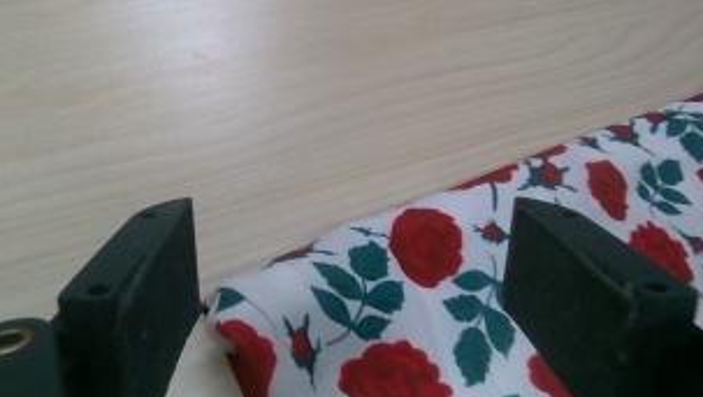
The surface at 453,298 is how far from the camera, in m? 0.196 metres.
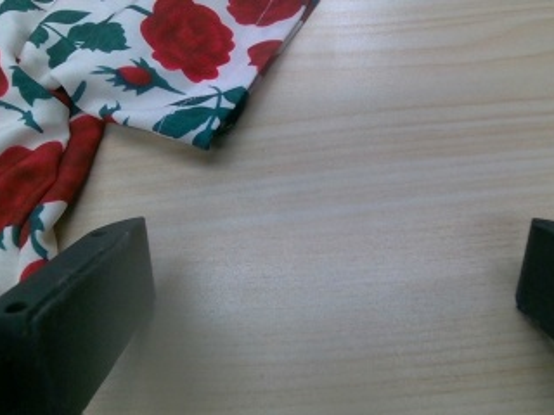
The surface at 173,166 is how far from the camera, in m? 0.116 metres.
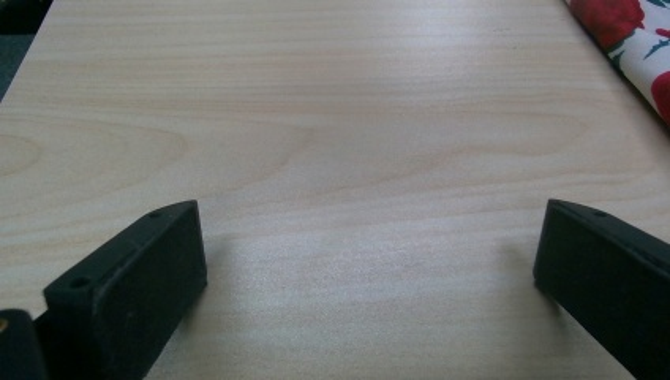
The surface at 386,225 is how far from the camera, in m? 0.103 metres.
